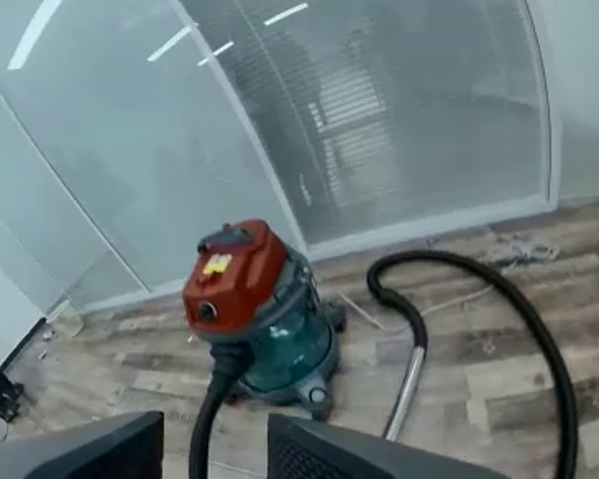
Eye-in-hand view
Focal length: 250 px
How far does the camera sit from the spot at pixel 174,447?
=> 47.8 cm
In this image, is the spot at pixel 276,302 over 30 cm away from the camera? Answer yes or no.
=> yes
How far do you reckon the spot at pixel 276,302 is from the spot at pixel 279,348?
=> 11.7 cm
What's the depth of the spot at pixel 320,319 in this frame?
=> 59.5 cm
Find the distance between the spot at pixel 279,348 and the camera.
=> 49.5 cm
How far away does the spot at pixel 89,378 sit from the point where this was shot?
=> 80.8 cm
Check: the spot at pixel 243,140 nearer than 180 cm to camera? Answer yes or no.
=> yes
Guess how far the spot at pixel 45,360 is from the lens.
=> 106.7 cm
